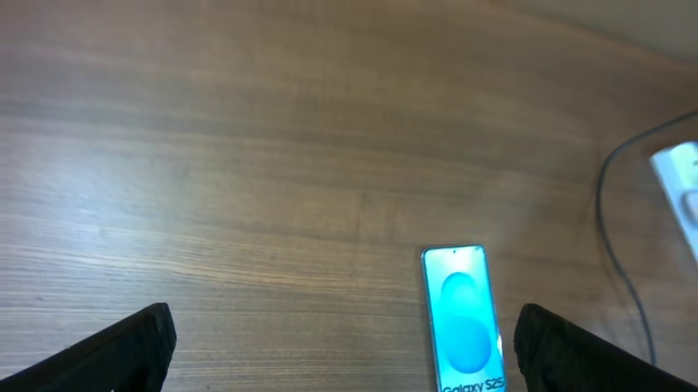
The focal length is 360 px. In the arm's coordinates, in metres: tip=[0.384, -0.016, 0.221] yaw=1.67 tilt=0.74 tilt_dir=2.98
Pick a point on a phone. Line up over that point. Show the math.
Phone: pixel (465, 320)
Going straight down, the gripper lands at: (288, 298)
Gap right in the picture ≈ 0.170 m
Gap up in the picture ≈ -0.021 m
Picture right, in the arm's axes = (cos(yaw), sin(yaw)) = (cos(1.67), sin(1.67)) = (-0.099, 0.995)
Picture up, in the arm's axes = (-sin(yaw), cos(yaw)) = (-0.995, -0.099)
Move = gap right × picture right + gap up × picture up = 0.170 × (-0.099, 0.995) + (-0.021) × (-0.995, -0.099) = (0.004, 0.171) m
New position = tip + move = (0.384, -0.016) + (0.004, 0.171) = (0.388, 0.155) m
Length of the move = √(0.004² + 0.171²) = 0.171 m
Lined up before moving (within 0.02 m)? 0.171 ≥ 0.02, so no
